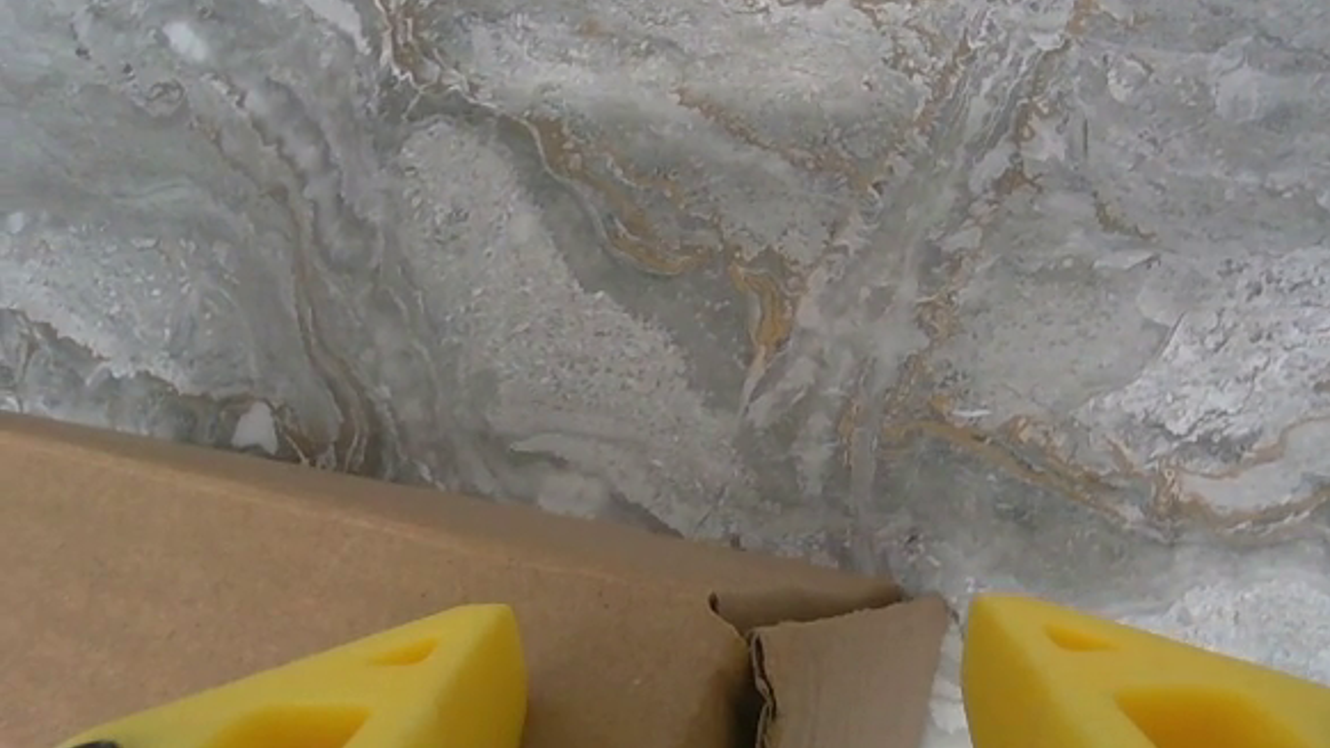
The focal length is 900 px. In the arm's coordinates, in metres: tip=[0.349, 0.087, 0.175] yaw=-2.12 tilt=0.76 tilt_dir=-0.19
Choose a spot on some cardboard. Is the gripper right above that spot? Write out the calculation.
Cardboard: at (733, 698)
Where the gripper would land: (743, 643)
Error right in the picture ≈ 0.000 m
Error up in the picture ≈ -0.006 m
Picture right, in the arm's axes = (cos(yaw), sin(yaw)) = (cos(-2.12), sin(-2.12)) = (-0.522, -0.853)
Picture up, in the arm's axes = (-sin(yaw), cos(yaw)) = (0.853, -0.522)
Move = error right × picture right + error up × picture up = 0.000 × (-0.522, -0.853) + (-0.006) × (0.853, -0.522) = (-0.005, 0.003) m
Goal = tip + move = (0.349, 0.087) + (-0.005, 0.003) = (0.344, 0.090) m
Length of the move = √((-0.005)² + 0.003²) = 0.006 m
Lined up (within 0.02 m)? 0.006 < 0.02, so yes
